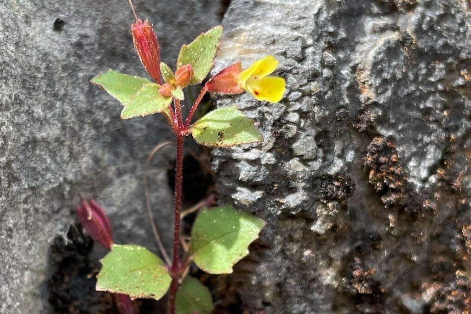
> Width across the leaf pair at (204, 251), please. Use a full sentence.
To fit around the leaf pair at (204, 251), the fingers should spread 1.5 cm.
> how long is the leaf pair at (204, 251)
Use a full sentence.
Along its longest axis, the leaf pair at (204, 251) measures 3.0 cm.
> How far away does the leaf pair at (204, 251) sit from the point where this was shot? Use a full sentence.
Relative to the camera, the leaf pair at (204, 251) sits at a depth of 15.6 cm.
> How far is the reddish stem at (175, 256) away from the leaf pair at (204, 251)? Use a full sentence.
The segment joining the reddish stem at (175, 256) and the leaf pair at (204, 251) has a length of 0.5 cm.
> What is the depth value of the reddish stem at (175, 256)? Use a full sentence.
Looking through the camera, the reddish stem at (175, 256) is about 15.8 cm away.
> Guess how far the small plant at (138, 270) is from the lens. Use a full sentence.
The camera is separated from the small plant at (138, 270) by 15.5 cm.
